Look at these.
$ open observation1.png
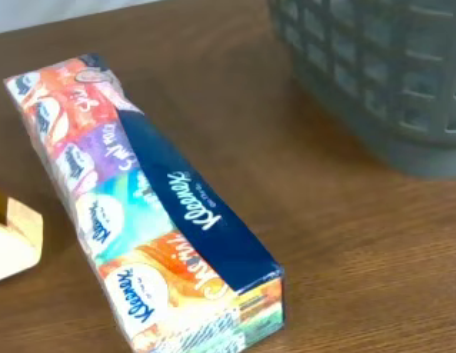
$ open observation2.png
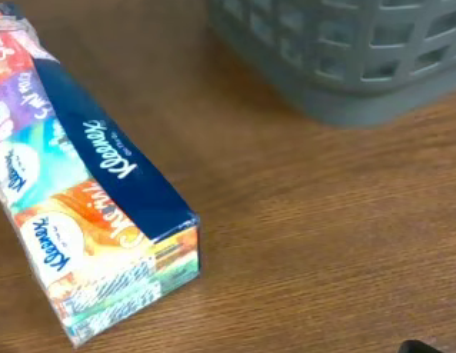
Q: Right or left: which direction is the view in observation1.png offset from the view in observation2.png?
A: left
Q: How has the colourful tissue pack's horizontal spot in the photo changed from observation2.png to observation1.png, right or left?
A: right
